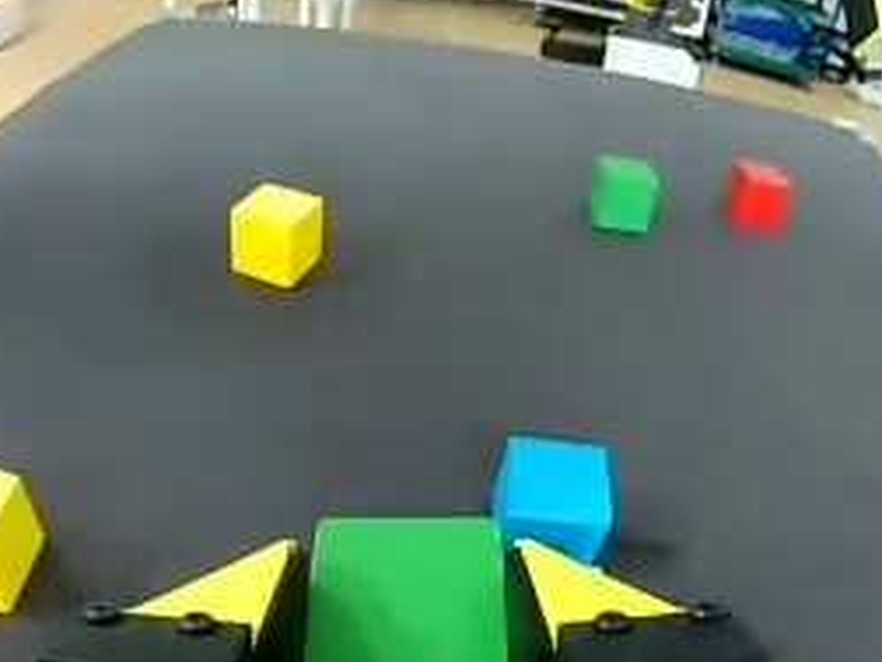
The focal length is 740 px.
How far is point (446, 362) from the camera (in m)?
0.288
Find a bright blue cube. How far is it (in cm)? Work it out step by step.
Position in the image: (554, 485)
Edges: (494, 491), (609, 505)
Span in the image = √((609 − 494)² + (505 − 491)²) = 116 px
Physical span ≈ 3.3 cm
Distance from the camera = focal length × physical span ÷ span in the image = 740 × 3.3 ÷ 116 = 21.1 cm
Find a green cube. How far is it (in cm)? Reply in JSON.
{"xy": [404, 590], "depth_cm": 10.1}
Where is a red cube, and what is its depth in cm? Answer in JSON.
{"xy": [754, 183], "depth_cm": 40.4}
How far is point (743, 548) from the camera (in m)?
0.223
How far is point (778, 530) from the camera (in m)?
0.230
